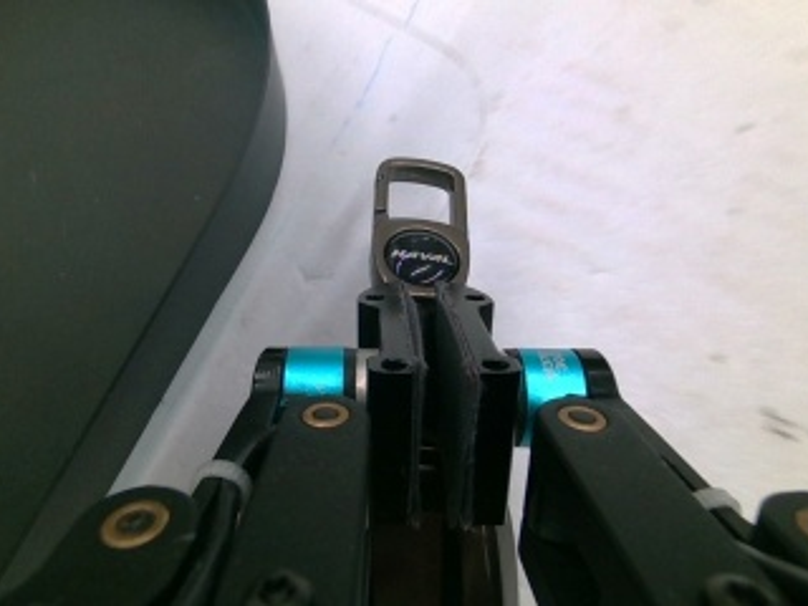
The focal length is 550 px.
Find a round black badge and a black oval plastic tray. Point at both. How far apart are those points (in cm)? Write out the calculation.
Round black badge: at (420, 241), depth ~ 11.7 cm
Black oval plastic tray: at (21, 253), depth ~ 14.4 cm
Difference in the image plane ~ 10.3 cm
Depth difference = 14.4 - 11.7 = 2.7 cm
Total distance = sqrt(difference in the image plane**2 + depth difference**2) = sqrt(10.3**2 + 2.7**2) = 10.6 cm
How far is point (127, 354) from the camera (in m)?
0.14
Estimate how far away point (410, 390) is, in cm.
8.0
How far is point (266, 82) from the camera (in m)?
0.15
